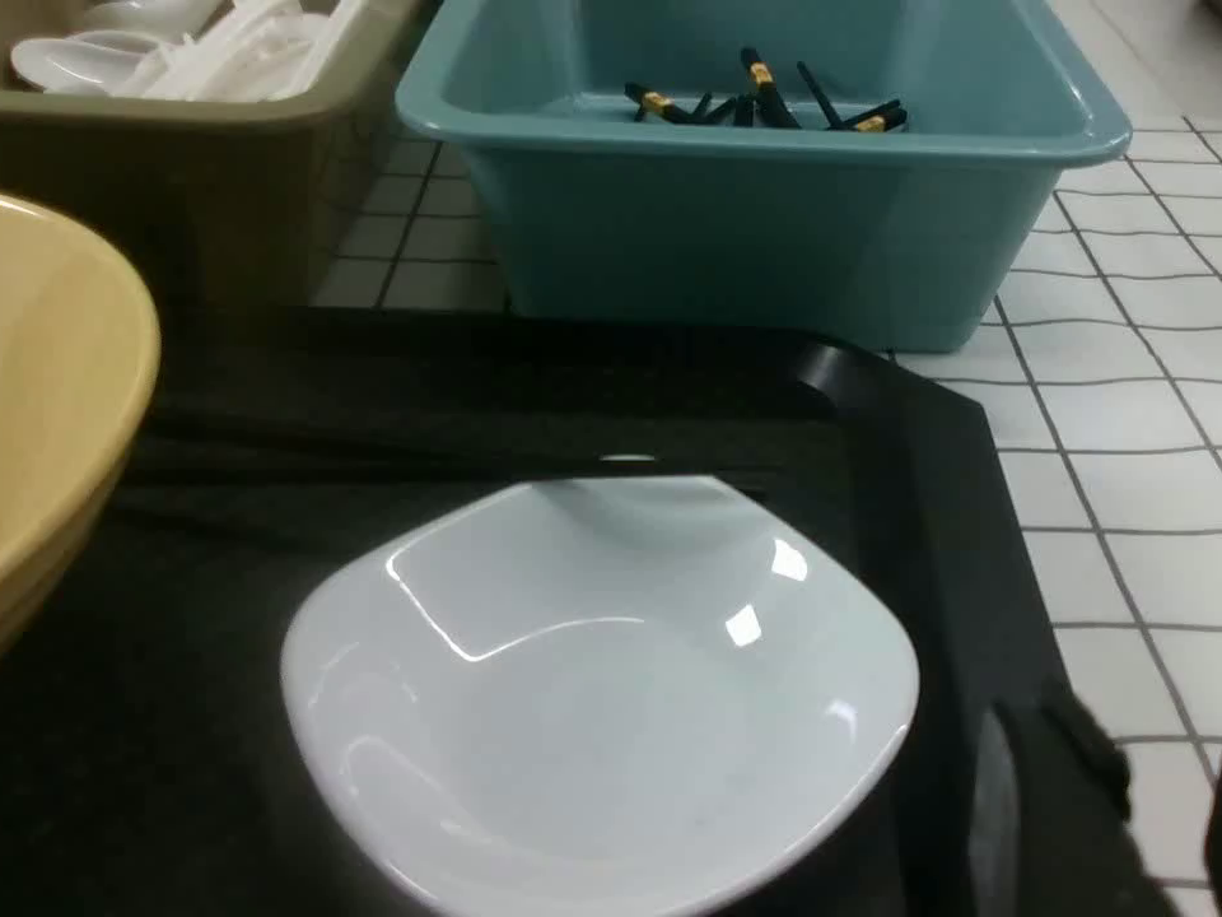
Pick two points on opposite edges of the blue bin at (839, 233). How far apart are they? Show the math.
True span ~ 17.8 cm
Edges: (471, 175), (1058, 175)
Span in pixels = 1058 - 471 = 587 px
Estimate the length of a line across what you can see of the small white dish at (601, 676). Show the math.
True span ~ 13.3 cm
Edges: (284, 697), (915, 697)
Span in pixels = 915 - 284 = 631 px
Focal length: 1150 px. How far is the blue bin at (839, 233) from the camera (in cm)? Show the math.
Depth = focal length * true span / span in pixels = 1150 * 17.8 / 587 = 34.9 cm
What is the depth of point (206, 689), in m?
0.284
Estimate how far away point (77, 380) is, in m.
0.265
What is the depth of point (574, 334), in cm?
38.8
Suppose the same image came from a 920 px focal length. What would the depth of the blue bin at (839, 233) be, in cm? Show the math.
Depth = focal length * true span / span in pixels = 920 * 17.8 / 587 = 27.9 cm
